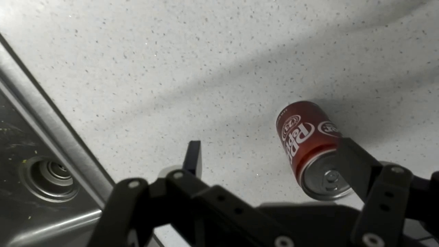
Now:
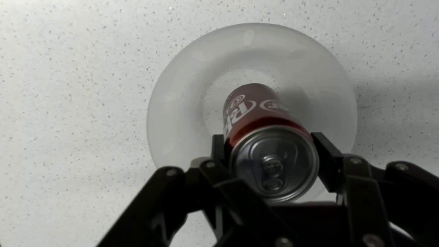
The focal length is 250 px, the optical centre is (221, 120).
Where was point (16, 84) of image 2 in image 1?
out of view
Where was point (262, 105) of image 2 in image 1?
moved
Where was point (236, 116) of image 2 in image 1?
moved
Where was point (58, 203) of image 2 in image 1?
[155, 105]
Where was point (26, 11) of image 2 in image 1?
out of view
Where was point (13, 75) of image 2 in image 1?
out of view
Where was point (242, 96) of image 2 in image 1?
moved
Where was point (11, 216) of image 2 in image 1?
[109, 138]
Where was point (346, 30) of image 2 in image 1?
out of view
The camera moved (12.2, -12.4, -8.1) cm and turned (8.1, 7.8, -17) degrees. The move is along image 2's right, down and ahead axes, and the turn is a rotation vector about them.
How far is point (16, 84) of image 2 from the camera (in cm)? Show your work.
Same point in image 1: out of view, so can't triangulate
Depth ≈ 30.9 cm
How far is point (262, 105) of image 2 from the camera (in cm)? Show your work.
Same point in image 1: it moved, so can't triangulate
Depth ≈ 16.5 cm
